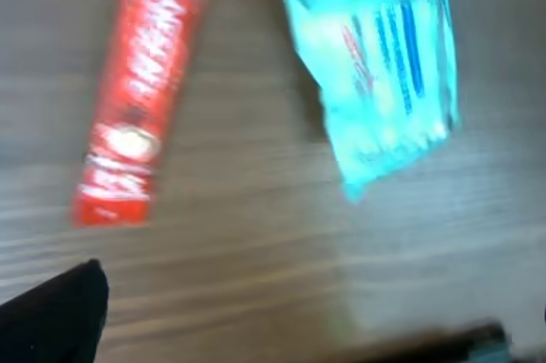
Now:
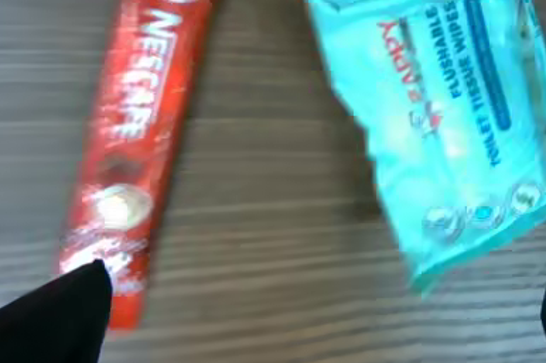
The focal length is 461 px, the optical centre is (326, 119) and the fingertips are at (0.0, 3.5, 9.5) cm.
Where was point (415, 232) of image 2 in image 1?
[351, 160]
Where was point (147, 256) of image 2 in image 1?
[155, 178]
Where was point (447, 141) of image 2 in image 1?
[379, 100]
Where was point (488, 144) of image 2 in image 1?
[406, 100]
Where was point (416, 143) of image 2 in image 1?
[357, 99]
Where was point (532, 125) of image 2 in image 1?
[437, 91]
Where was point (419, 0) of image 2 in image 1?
[369, 2]
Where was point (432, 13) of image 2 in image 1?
[377, 12]
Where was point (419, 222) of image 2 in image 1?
[355, 153]
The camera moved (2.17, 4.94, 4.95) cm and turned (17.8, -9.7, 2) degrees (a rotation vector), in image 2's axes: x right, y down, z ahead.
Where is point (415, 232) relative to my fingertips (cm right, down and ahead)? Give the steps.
Same point in image 1: (351, 160)
Lens distortion: small
Without the rotation = (351, 160) rotated by (-17.8, 9.7, -2) degrees = (441, 315)
Disparity in y = 315 - 232 = 83 px
Pixels from centre = 315 - 119 = 196 px
Depth = (focal length * move down - pixels from centre * move ahead) / disparity = (461 * 4.94 - 196 * 4.95) / 83 = (2277.34 - 970.2) / 83 = 1307.14 / 83 = 15.7 cm
Right of the camera = (x - centre x) * depth / focal length = (415 - 326) * 15.7 / 461 = 3.0 cm
Down from the camera = (y - centre y) * depth / focal length = (232 - 119) * 15.7 / 461 = 3.8 cm
Offset = (right, down, depth) - fingertips = (3.0, 3.8, 15.7) - (0.0, 3.5, 9.5) = (3.0, 0.3, 6.2) cm
Would the fingertips close on that exact spot? no
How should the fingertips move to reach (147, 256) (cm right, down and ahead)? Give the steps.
Same point in image 1: (155, 178)
Lens distortion: small
Without the rotation = (155, 178) rotated by (-17.8, 9.7, -2) degrees = (233, 333)
Disparity in x = 233 - 147 = 86 px
Pixels from centre = 233 - 326 = -93 px
Depth = (focal length * move right - pixels from centre * move ahead) / disparity = (461 * 2.17 - (-93) * 4.95) / 86 = (1000.37 - (-460.35)) / 86 = 1460.72 / 86 = 17.0 cm
Right of the camera = (x - centre x) * depth / focal length = (147 - 326) * 17.0 / 461 = -6.6 cm
Down from the camera = (y - centre y) * depth / focal length = (256 - 119) * 17.0 / 461 = 5.1 cm
Offset = (right, down, depth) - fingertips = (-6.6, 5.1, 17.0) - (0.0, 3.5, 9.5) = (-6.6, 1.6, 7.5) cm
Would the fingertips close on that exact spot? no
